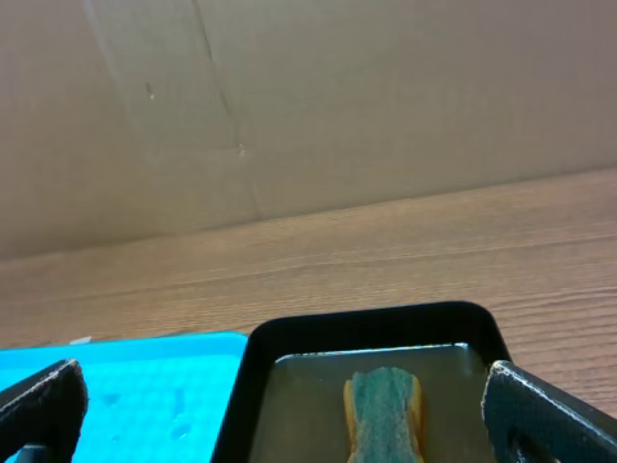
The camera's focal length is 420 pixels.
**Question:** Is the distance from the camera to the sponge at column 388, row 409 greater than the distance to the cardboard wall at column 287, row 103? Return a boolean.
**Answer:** false

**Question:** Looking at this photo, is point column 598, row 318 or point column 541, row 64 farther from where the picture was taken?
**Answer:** point column 541, row 64

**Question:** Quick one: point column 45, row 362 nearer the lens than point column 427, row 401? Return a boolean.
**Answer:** false

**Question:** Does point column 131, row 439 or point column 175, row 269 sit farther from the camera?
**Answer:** point column 175, row 269

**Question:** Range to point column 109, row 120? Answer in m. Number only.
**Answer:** 0.603

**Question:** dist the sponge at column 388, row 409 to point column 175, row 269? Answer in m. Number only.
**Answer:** 0.391

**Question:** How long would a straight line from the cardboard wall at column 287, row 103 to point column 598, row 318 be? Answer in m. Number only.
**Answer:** 0.421

